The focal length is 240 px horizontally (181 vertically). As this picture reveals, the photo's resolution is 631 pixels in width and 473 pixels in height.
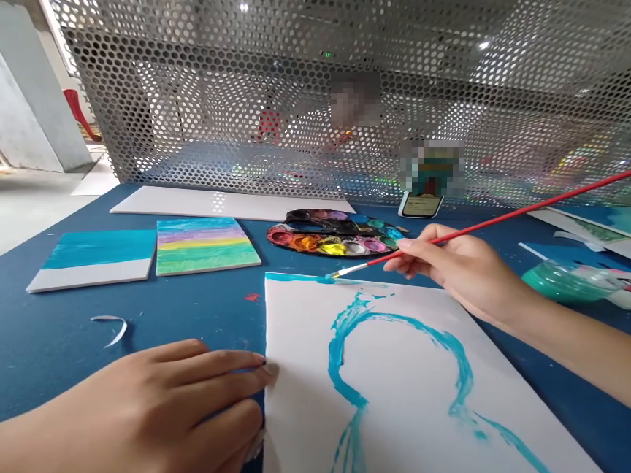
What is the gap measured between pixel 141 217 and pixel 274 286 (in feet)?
0.80

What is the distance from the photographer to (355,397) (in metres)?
0.16

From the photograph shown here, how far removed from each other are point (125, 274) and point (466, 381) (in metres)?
0.32

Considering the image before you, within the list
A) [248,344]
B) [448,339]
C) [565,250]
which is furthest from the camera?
[565,250]

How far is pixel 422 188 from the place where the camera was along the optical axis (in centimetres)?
50.5

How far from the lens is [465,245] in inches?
8.85

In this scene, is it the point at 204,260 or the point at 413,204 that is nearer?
the point at 204,260

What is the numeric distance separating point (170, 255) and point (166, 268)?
0.081 feet

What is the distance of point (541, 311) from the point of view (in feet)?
0.62

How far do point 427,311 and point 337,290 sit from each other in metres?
0.09

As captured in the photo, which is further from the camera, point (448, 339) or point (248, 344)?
point (448, 339)

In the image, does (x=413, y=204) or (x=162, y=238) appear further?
(x=413, y=204)

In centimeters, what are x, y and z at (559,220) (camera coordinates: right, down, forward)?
(51.2, -4.5, 60.0)

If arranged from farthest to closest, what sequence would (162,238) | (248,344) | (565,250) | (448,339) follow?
(565,250) → (162,238) → (448,339) → (248,344)

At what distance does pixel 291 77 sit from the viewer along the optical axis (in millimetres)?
5716

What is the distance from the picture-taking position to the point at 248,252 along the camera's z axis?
0.28 metres

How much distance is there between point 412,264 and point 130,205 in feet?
1.35

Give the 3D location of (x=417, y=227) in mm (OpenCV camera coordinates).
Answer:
(195, -24, 505)

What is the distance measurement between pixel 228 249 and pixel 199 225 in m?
0.08

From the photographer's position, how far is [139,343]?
159 millimetres

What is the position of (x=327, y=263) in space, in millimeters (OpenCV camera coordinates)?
(14, 45, 304)

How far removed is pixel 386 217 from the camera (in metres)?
0.50

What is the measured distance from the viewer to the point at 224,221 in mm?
339
